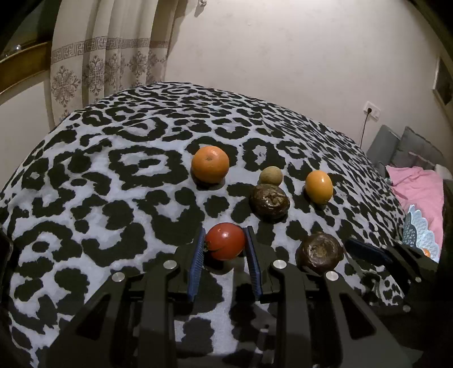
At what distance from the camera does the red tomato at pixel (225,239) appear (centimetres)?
It's 10.9 centimetres away.
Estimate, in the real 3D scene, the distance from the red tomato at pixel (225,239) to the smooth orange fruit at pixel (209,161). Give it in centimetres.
~8.5 centimetres
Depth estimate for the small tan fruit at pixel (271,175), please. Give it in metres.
0.191 metres, roughly.
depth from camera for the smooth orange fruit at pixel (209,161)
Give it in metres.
The depth is 0.168 metres.
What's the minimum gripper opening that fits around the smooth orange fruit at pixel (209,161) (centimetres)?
Something like 3.7 centimetres.
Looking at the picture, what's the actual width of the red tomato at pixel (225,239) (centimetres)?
About 2.6 centimetres across.
